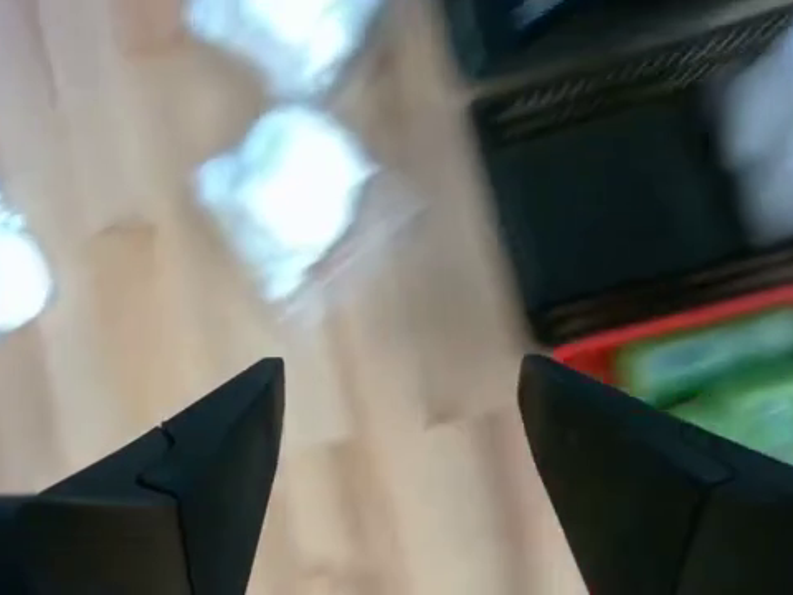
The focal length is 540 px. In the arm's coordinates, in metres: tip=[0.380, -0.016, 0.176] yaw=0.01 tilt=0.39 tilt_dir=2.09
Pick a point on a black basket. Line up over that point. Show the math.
Black basket: at (630, 199)
Spot straight below the gripper: (447, 323)
Gap right in the image: about 0.091 m
Gap up in the image: about 0.064 m
Image right, in the arm's axes = (cos(yaw), sin(yaw)) = (cos(0.01), sin(0.01)) = (1.000, 0.010)
Image up, in the arm's axes = (-sin(yaw), cos(yaw)) = (-0.010, 1.000)
Move = gap right * image right + gap up * image up = 0.091 * (1.000, 0.010) + 0.064 * (-0.010, 1.000) = (0.090, 0.065) m
New position = tip + move = (0.380, -0.016) + (0.090, 0.065) = (0.470, 0.049) m
Length of the move = sqrt(0.090^2 + 0.065^2) = 0.111 m
Lined up to begin with (within 0.02 m)? 0.111 >= 0.02, so no
